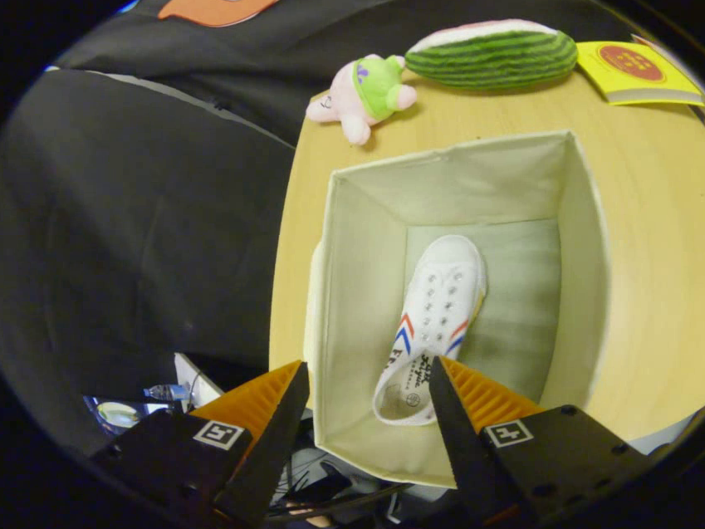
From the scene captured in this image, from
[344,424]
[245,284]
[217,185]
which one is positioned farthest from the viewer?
[245,284]

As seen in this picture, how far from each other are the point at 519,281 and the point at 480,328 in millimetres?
72

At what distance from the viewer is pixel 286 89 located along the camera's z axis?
22.40 inches

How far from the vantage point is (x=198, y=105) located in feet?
1.85

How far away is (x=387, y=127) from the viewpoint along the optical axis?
1.376ft

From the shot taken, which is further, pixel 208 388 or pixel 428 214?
pixel 208 388

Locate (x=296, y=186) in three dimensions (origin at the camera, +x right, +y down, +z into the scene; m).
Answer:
(-0.116, -0.183, 0.521)

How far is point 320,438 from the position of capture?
0.18 m

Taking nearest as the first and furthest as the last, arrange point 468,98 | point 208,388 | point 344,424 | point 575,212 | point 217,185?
point 575,212
point 344,424
point 468,98
point 208,388
point 217,185

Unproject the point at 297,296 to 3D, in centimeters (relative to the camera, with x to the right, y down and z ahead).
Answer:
(-9.6, 6.3, 45.8)

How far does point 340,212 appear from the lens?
21.3cm

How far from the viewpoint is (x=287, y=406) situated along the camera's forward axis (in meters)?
0.11

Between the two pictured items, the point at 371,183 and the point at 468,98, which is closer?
the point at 371,183

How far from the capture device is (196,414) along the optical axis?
0.08 metres

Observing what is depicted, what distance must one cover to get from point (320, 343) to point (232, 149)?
0.80 metres

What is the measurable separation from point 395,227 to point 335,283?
129mm

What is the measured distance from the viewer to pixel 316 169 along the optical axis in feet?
1.64

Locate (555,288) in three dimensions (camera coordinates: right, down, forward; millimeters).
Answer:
(207, 30, 216)

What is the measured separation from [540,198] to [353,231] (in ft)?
0.59

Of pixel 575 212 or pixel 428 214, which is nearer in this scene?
pixel 575 212

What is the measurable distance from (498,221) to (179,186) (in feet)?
2.68

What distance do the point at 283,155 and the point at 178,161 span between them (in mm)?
376

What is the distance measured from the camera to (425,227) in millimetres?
317
